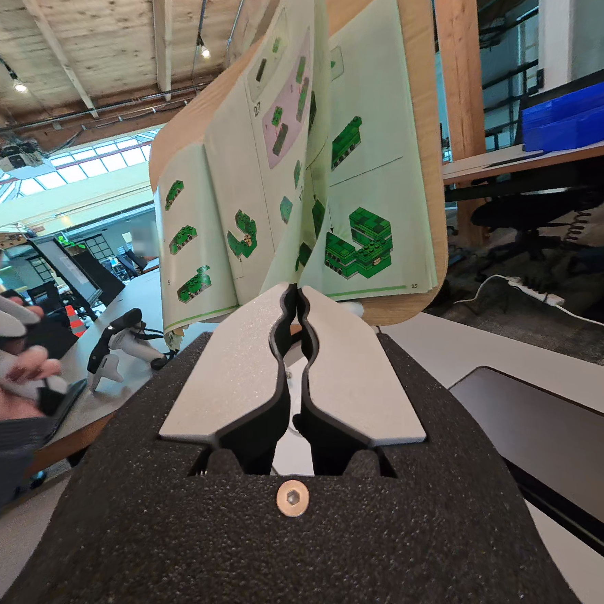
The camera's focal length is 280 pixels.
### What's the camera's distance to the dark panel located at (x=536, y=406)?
about 27.2 centimeters

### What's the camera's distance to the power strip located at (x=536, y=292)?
about 140.7 centimeters

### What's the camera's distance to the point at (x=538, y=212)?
about 158.8 centimeters

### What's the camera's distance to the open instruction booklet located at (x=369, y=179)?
about 19.2 centimeters

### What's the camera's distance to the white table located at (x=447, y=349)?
about 38.3 centimeters

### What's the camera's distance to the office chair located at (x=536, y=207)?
about 162.2 centimeters

